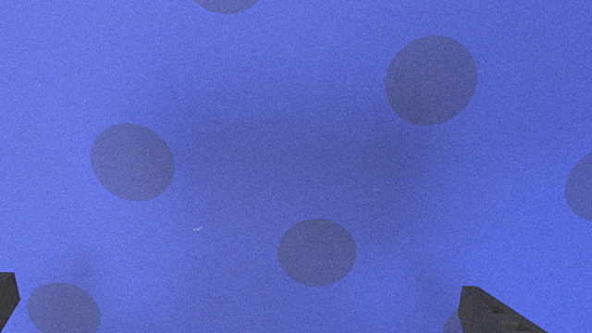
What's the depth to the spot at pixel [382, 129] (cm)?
The camera is 11.5 centimetres from the spot at pixel [382, 129].

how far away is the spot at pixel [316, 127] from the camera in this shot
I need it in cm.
I'd estimate 11.5 centimetres.

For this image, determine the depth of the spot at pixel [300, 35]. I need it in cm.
It's about 10.8 centimetres away.

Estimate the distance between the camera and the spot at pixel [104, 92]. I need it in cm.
Somewhere near 11.3 centimetres.

